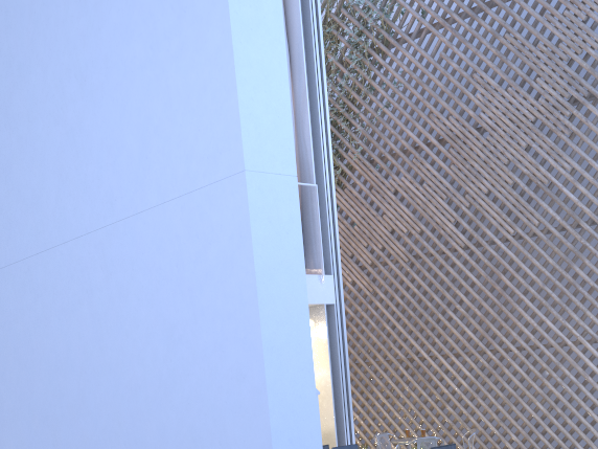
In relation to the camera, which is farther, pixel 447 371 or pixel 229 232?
pixel 447 371

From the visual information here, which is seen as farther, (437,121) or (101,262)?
(437,121)

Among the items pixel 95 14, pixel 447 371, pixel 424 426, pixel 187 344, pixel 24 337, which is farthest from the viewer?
pixel 424 426

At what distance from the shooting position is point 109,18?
10.7 ft

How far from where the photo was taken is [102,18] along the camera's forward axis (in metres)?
3.29

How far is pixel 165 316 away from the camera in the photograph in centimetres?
301

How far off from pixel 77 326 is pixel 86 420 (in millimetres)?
365

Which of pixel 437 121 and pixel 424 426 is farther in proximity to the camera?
pixel 424 426

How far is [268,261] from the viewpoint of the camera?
2.67m

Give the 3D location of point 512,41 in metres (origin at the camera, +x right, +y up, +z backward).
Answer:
(1.46, 1.16, -6.67)

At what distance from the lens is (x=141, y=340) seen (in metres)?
3.13

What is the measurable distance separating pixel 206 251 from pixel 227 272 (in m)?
0.12

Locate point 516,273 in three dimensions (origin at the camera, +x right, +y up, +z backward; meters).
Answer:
(1.56, -0.33, -6.44)

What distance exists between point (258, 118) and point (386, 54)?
4928 millimetres

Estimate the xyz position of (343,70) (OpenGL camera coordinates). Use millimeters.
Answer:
(362, 1119, -7727)

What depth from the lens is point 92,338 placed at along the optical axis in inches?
134

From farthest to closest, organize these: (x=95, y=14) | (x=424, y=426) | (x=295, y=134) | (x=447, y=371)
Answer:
(x=424, y=426) → (x=447, y=371) → (x=295, y=134) → (x=95, y=14)

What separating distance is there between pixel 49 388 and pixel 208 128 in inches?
59.6

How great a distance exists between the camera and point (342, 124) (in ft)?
25.1

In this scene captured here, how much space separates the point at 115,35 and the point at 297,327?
1160 millimetres

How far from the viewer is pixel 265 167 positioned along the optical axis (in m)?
2.72

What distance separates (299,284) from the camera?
273cm

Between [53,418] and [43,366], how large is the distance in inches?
8.6
